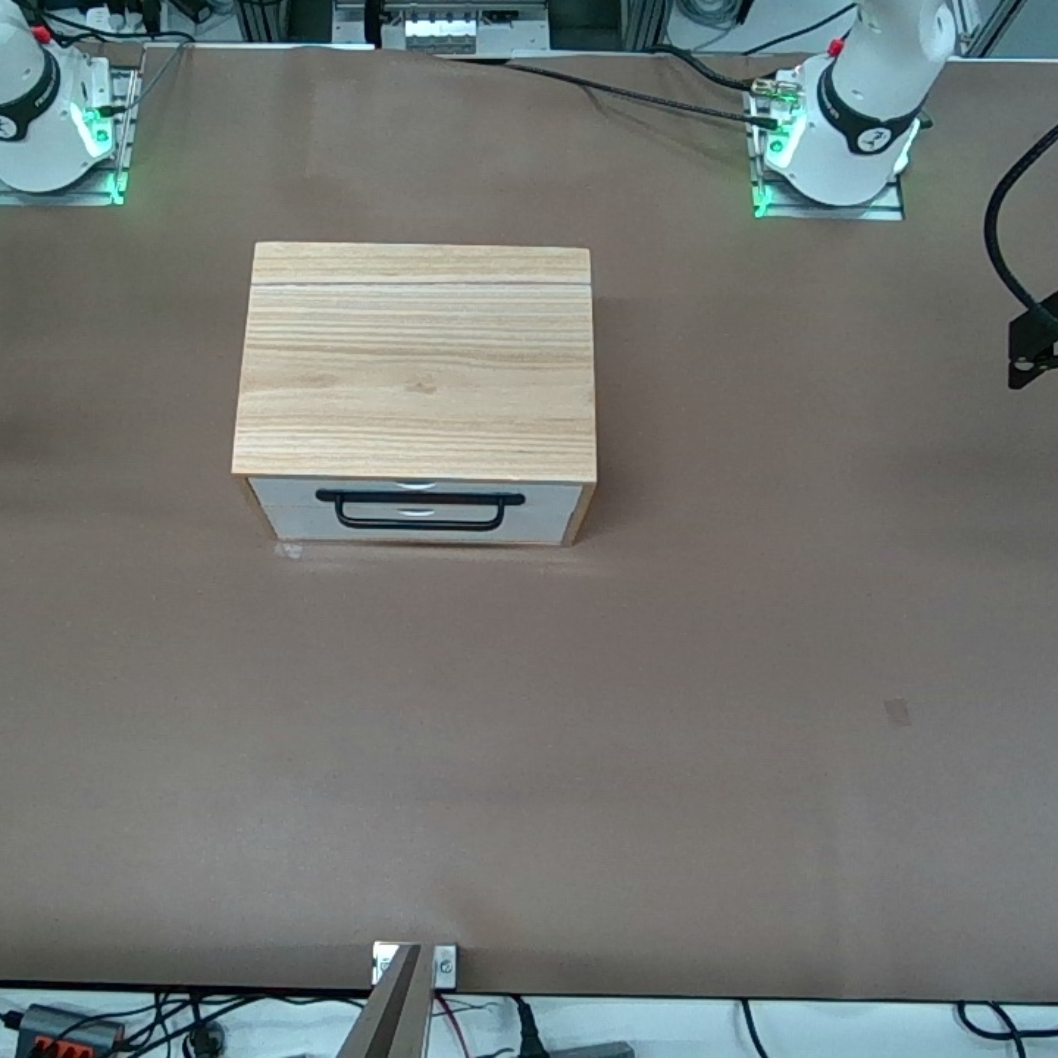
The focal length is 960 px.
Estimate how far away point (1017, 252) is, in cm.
123.7
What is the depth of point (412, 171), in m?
1.269
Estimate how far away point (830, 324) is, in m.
1.199
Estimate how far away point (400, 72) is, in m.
1.320
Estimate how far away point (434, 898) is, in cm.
98.3
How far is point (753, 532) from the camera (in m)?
1.113
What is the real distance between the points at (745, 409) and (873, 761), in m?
0.428
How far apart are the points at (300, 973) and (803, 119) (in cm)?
115.3
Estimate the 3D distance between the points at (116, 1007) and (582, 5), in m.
2.390
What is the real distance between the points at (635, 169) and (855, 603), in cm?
63.2
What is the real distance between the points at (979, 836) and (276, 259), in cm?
94.6
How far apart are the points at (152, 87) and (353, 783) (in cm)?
97.7
